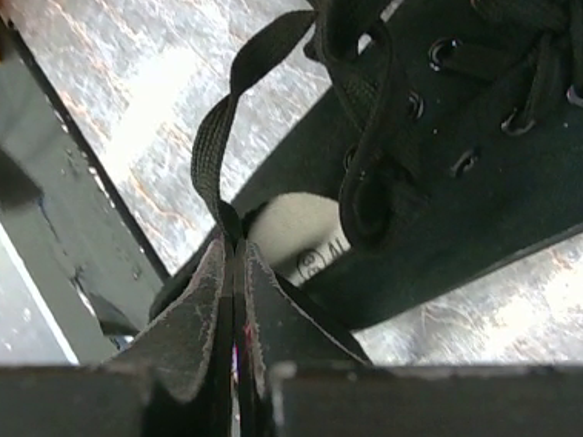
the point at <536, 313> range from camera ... 8.0 inches
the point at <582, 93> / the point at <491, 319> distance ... 3.8 inches
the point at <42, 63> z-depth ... 13.2 inches
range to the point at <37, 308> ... 15.9 inches
